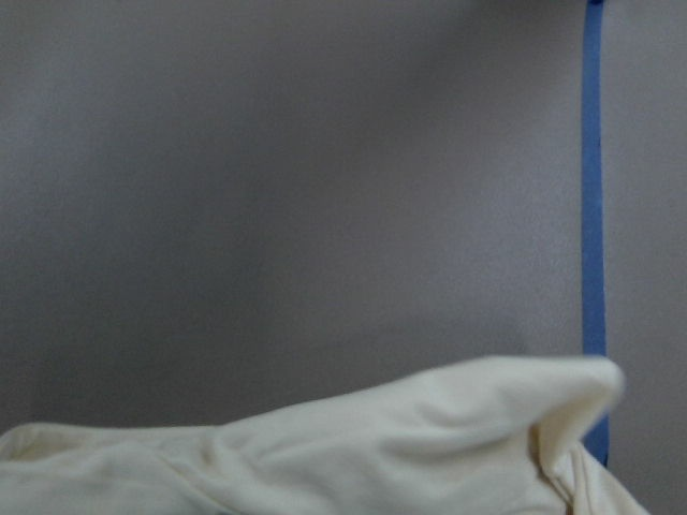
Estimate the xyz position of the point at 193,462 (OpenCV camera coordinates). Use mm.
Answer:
(-54, 74, 178)

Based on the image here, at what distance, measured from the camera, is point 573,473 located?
7.34 inches

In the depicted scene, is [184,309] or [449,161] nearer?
[184,309]

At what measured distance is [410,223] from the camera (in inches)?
9.35

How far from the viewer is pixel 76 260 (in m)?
0.23

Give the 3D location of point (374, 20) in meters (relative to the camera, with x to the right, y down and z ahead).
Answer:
(0.017, -0.138, 0.292)

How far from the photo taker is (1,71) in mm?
269

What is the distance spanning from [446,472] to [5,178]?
24.1 centimetres

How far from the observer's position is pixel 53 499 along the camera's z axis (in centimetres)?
17.2

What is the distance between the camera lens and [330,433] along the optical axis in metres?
0.18

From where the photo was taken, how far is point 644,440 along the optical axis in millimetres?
198

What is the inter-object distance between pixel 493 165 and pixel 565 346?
0.10 meters

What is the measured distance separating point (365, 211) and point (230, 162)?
7.3 centimetres

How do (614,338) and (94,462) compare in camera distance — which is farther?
(614,338)

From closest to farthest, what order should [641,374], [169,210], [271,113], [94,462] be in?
[94,462] → [641,374] → [169,210] → [271,113]

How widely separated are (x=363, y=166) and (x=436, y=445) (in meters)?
0.14

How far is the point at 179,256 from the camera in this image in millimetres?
227

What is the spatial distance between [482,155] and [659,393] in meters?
0.13

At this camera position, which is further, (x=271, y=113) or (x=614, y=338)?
(x=271, y=113)

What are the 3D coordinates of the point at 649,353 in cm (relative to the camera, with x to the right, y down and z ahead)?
(13.2, 4.2, 21.4)

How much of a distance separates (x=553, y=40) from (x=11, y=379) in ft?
1.06

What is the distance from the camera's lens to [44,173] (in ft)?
0.80

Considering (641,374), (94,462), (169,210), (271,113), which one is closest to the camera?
(94,462)
